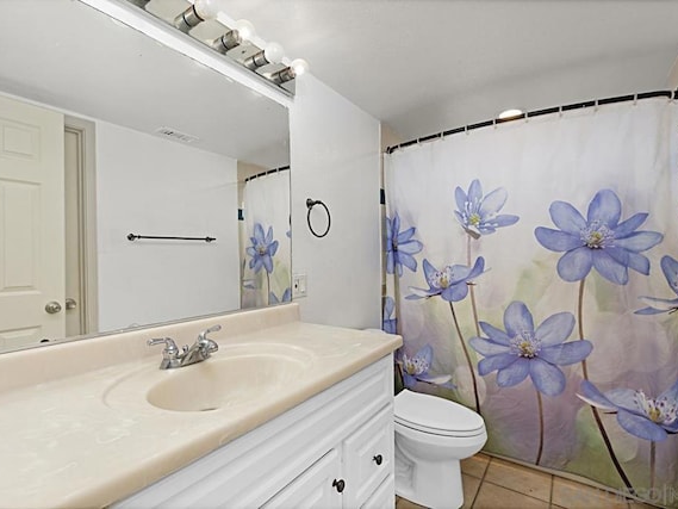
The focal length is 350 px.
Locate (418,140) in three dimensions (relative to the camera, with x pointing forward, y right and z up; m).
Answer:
(2.13, 0.49, 0.70)

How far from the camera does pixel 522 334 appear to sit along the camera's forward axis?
1840mm

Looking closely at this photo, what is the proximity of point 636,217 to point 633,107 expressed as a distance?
1.60ft

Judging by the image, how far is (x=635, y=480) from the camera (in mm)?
1626

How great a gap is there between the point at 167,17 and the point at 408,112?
1.43 m

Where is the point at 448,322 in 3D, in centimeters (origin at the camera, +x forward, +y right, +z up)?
(204, 64, -40)

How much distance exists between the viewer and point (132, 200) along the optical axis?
1081 millimetres

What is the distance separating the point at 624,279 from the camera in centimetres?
161

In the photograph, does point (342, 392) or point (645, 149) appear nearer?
point (342, 392)

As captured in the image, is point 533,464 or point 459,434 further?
point 533,464

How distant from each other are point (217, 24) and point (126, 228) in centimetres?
82

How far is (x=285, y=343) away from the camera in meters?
1.20

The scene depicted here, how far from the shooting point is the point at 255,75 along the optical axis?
57.9 inches

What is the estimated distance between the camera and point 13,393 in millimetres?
773

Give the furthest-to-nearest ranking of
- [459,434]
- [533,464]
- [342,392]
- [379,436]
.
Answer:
[533,464]
[459,434]
[379,436]
[342,392]

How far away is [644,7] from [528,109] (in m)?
0.73

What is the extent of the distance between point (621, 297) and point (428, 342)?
974 mm

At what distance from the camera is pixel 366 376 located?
1.08 meters

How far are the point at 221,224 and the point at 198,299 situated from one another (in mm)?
316

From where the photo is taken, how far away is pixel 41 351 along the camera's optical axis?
0.84 meters

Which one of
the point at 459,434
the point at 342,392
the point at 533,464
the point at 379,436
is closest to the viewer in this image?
the point at 342,392

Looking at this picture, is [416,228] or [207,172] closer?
[207,172]

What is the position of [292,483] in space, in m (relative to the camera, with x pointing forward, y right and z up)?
(0.78, -0.11, -0.52)
